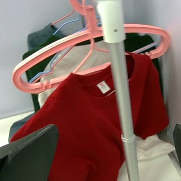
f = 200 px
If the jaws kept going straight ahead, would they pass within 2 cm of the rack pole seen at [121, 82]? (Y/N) N
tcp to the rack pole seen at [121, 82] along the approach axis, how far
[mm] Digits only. 109
